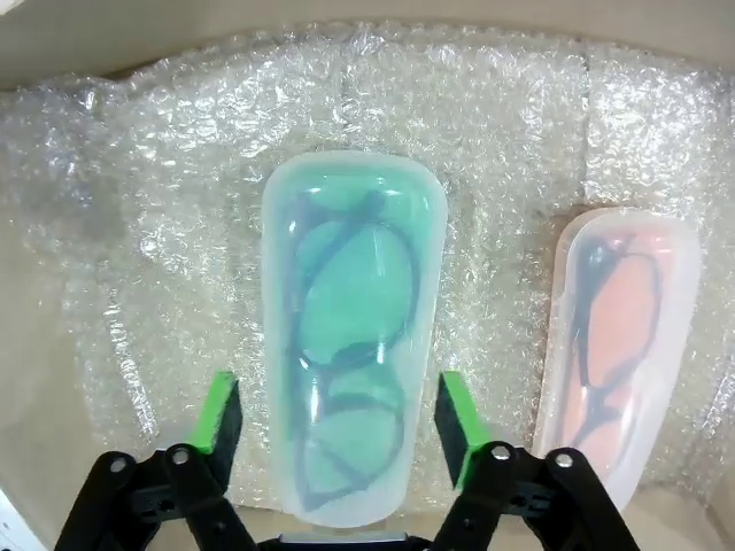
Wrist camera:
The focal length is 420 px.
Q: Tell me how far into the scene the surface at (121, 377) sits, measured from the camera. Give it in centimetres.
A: Looks like 18.5 centimetres.
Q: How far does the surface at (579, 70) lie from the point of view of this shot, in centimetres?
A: It's 12.6 centimetres away.
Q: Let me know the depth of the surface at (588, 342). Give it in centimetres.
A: The surface at (588, 342) sits about 14.6 centimetres away.
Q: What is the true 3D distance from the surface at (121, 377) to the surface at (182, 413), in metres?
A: roughly 0.038 metres
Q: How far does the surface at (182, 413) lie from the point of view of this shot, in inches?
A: Approximately 7.8 inches.
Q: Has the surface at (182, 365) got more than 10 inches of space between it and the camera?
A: no
